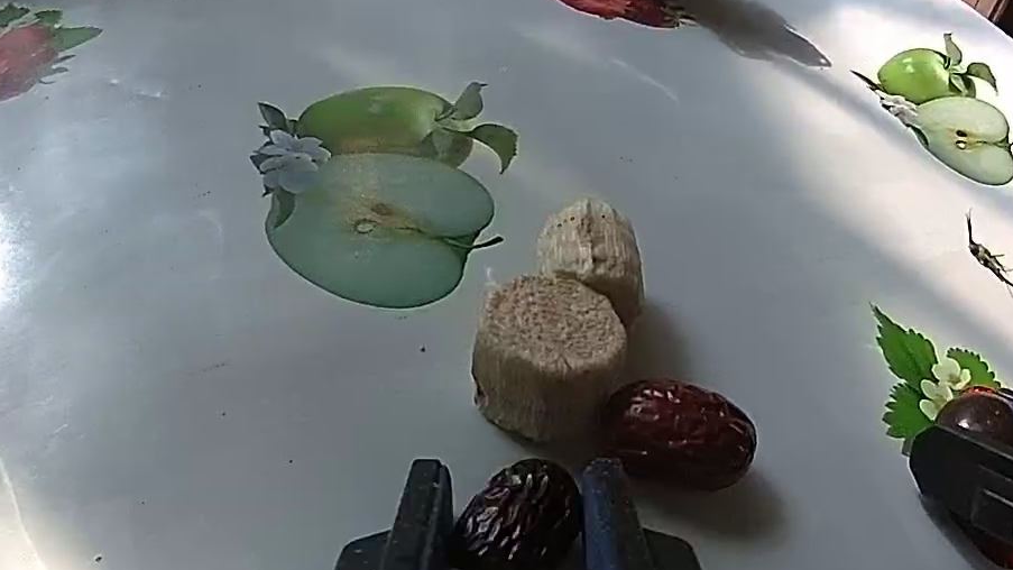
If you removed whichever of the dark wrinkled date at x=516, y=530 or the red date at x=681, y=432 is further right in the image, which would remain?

the dark wrinkled date

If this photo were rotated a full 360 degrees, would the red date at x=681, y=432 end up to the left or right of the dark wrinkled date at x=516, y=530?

right

